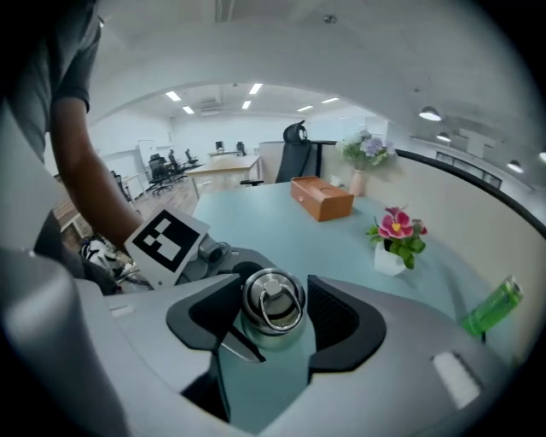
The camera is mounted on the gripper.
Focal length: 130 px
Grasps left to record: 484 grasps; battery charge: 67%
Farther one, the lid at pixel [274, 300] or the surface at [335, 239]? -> the surface at [335, 239]
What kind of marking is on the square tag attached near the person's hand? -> It has a black square with a blocky white pattern inside, on a white background.
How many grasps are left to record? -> There are 484 grasps left to record.
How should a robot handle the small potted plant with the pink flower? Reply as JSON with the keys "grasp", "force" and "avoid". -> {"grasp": "hold the white pot by its sides", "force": "gentle", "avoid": "squeezing the petals or leaves"}
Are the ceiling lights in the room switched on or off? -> The ceiling lights are switched on.
